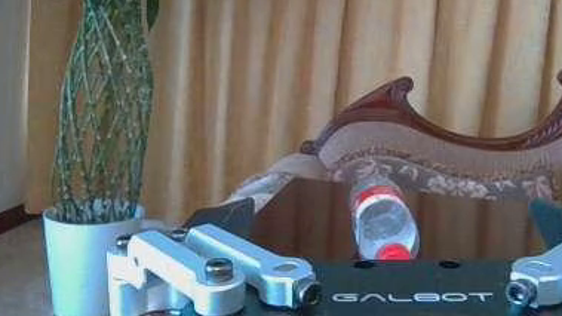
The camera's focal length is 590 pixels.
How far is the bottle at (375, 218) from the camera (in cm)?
59.0
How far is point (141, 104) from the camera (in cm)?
204.7
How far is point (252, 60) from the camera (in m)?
2.625
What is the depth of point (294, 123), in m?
2.636
